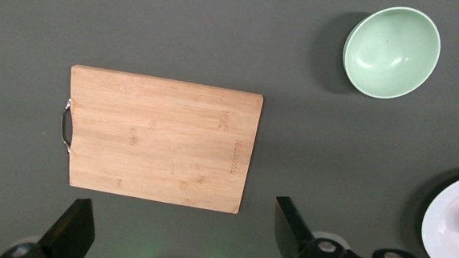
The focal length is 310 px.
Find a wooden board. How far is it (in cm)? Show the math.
Location: (155, 139)
Opposite edges: (72, 125), (251, 154)
Size in pixels = √((251 − 72)² + (154 − 125)²) = 181 px
Real size ≈ 32.6 cm
Distance from the camera = focal length × real size ÷ size in pixels = 310 × 32.6 ÷ 181 = 55.8 cm
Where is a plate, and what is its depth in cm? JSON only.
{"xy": [440, 225], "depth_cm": 58.3}
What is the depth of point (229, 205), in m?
0.595
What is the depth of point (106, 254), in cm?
65.8
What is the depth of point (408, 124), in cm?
53.9
